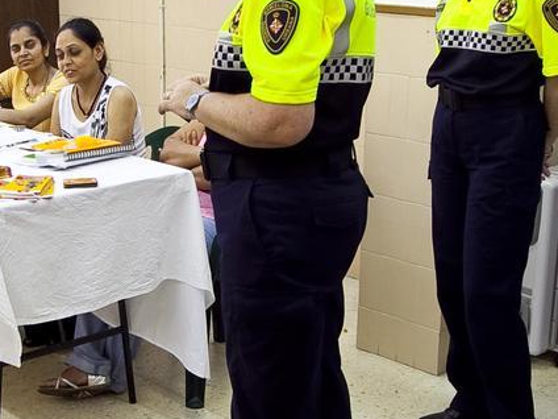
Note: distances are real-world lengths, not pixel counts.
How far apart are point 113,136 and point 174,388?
88 cm

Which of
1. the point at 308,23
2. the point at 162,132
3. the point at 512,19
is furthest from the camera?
the point at 162,132

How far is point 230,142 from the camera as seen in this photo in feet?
6.94

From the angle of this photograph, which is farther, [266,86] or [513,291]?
[513,291]

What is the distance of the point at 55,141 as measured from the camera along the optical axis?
12.6 feet

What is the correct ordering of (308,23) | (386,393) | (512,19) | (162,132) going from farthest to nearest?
(162,132)
(386,393)
(512,19)
(308,23)

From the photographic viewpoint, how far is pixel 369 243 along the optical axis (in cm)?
400

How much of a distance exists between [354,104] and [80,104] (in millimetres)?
2004

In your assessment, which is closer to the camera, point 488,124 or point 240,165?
point 240,165

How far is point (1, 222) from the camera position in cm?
300

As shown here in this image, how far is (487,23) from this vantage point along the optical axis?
3.06 meters

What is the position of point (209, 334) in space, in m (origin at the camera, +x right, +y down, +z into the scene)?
(-0.26, 0.46, 4.11)

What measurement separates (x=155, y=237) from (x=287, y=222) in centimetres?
133

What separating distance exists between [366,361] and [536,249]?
2.26 feet

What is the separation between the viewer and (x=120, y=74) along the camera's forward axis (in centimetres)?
595

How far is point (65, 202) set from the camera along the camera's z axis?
3123 millimetres

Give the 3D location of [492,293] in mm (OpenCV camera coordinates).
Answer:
(564, 225, 3051)

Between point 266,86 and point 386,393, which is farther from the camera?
point 386,393

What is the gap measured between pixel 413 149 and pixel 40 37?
1543 millimetres

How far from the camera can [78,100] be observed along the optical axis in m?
3.96

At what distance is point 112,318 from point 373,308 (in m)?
0.98

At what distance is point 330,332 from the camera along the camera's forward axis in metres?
2.23

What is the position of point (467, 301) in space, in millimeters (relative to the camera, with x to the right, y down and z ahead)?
(506, 250, 3096)
